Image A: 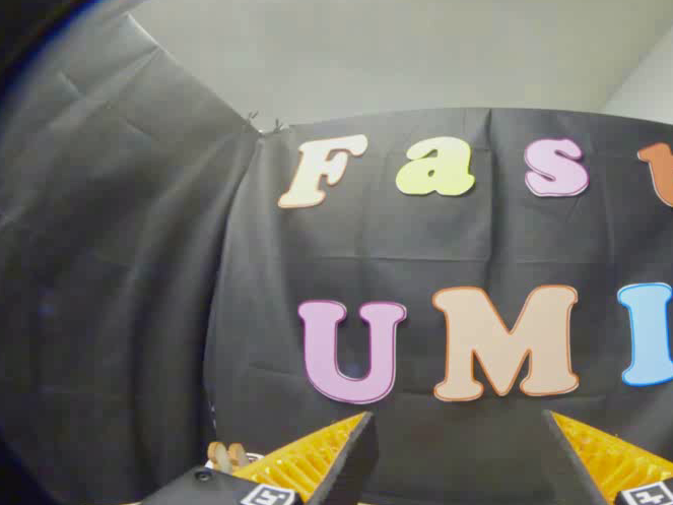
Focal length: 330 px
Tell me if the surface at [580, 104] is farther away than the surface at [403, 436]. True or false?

True

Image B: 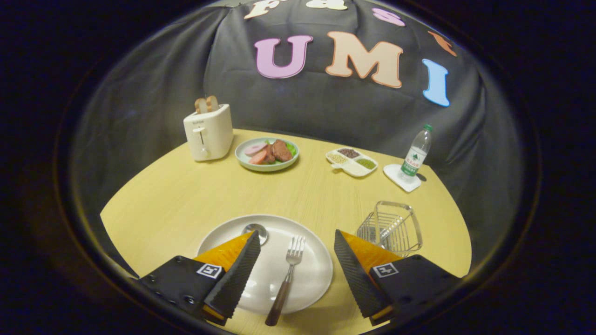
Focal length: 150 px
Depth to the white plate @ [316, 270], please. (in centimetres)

19 cm

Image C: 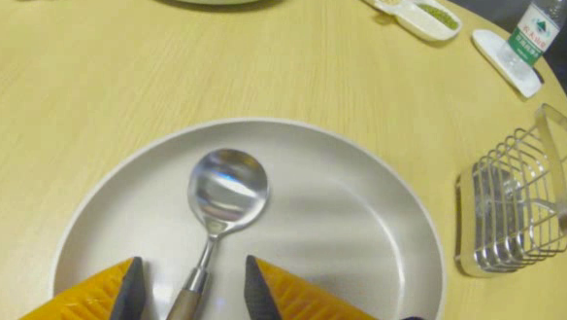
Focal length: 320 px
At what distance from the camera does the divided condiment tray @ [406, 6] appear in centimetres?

38 cm

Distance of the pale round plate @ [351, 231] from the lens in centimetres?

19 cm

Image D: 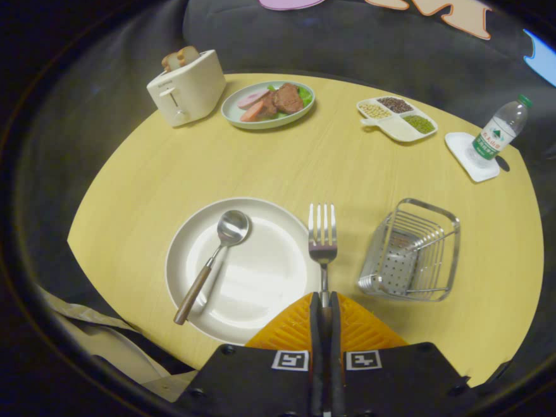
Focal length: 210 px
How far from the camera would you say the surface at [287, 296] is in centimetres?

23 cm

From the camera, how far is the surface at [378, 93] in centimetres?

44 cm

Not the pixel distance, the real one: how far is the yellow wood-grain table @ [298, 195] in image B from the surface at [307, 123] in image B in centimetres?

49 cm

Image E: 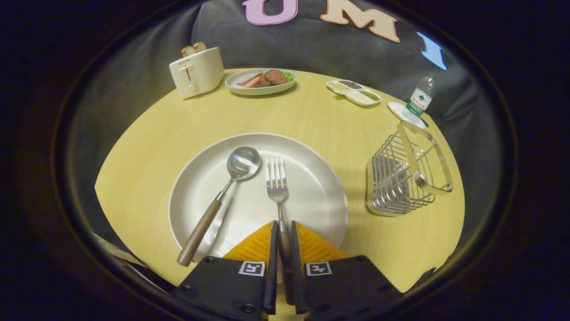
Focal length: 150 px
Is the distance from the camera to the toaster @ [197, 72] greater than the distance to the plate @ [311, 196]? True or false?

True

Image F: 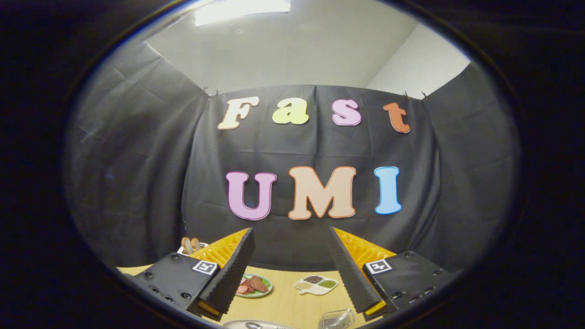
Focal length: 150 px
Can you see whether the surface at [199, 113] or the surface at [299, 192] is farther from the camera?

The surface at [199, 113]

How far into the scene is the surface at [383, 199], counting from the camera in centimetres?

71 cm

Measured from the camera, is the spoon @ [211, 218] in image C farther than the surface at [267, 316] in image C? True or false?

True

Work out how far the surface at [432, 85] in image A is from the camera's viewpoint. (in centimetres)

244 cm

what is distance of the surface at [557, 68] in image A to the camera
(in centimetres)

190 cm

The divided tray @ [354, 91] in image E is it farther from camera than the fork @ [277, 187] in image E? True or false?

True

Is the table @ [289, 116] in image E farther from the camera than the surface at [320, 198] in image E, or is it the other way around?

The table @ [289, 116] in image E

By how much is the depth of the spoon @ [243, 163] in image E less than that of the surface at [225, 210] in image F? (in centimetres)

62 cm

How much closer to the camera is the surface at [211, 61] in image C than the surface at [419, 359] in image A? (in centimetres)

53 cm

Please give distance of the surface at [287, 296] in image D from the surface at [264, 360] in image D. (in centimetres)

18 cm

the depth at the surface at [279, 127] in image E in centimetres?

26 cm

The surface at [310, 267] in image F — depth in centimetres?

66 cm

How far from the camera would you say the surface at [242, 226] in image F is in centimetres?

77 cm

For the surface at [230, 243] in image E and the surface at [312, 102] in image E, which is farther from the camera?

The surface at [312, 102] in image E

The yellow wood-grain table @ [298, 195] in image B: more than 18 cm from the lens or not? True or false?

True

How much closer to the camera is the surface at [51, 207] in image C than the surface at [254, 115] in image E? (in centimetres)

12 cm

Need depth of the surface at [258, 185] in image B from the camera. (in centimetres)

37 cm

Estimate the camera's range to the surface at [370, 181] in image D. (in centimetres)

30 cm

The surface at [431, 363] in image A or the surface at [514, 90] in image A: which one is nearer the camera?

The surface at [431, 363] in image A

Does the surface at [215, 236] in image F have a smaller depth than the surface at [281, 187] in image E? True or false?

False

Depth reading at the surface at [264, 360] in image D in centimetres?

6 cm

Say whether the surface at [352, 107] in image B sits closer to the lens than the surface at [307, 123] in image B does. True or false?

True

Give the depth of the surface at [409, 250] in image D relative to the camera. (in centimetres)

23 cm

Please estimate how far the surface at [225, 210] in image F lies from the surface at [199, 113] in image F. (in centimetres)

96 cm

